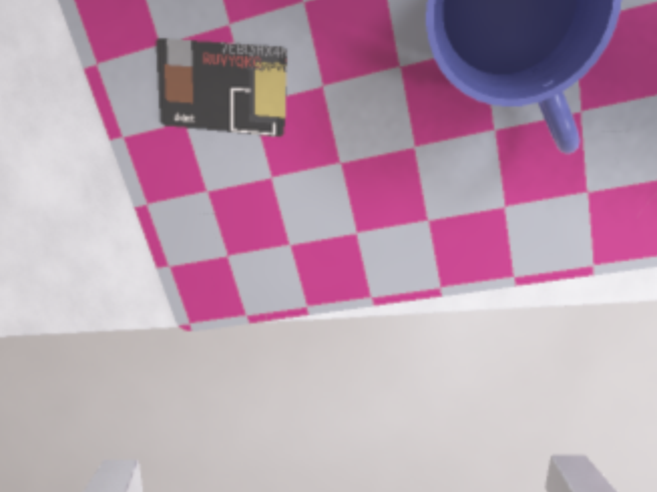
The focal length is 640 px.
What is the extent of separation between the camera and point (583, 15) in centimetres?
34.1

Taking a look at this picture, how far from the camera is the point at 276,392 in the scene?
148.4cm

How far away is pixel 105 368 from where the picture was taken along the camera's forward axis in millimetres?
1559

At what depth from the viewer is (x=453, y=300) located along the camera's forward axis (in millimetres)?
444

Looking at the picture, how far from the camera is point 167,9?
1.363ft

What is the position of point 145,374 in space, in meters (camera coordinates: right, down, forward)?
(-0.450, 0.318, 1.541)

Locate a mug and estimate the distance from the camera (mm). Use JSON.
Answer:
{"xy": [525, 9], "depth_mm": 375}

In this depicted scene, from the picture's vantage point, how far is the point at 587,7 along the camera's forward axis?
0.334 meters

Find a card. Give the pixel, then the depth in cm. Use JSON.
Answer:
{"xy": [222, 87], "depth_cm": 42.4}

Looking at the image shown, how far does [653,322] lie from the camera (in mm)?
1258

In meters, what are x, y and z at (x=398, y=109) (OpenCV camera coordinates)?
(0.042, -0.082, 0.409)

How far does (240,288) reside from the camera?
0.472m
